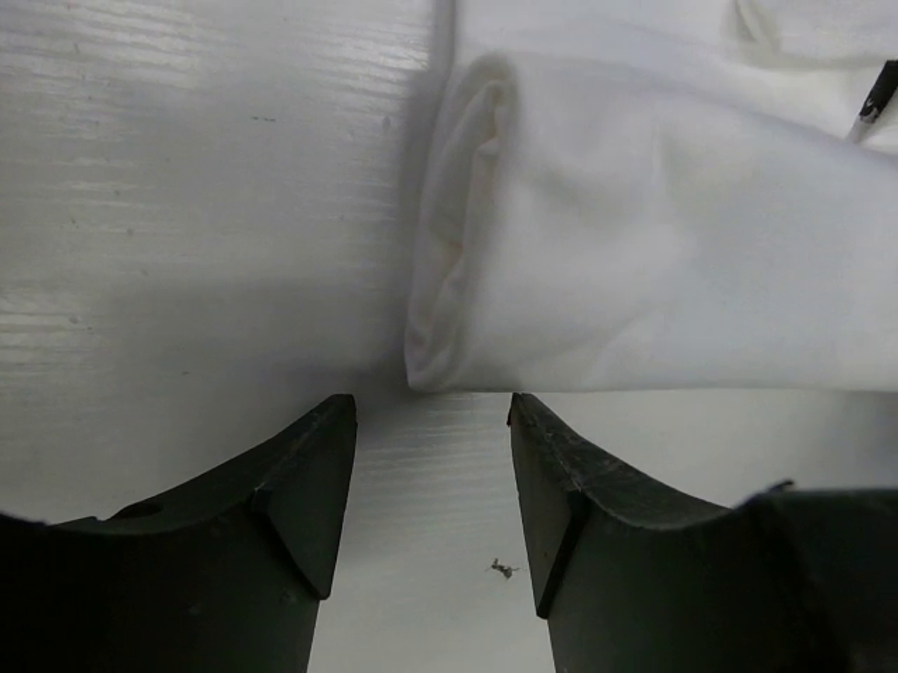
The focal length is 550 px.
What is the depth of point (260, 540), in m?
0.084
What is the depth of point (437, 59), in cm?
12.7
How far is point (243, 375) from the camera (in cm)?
13.8
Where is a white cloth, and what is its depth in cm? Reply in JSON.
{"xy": [632, 230], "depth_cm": 12.6}
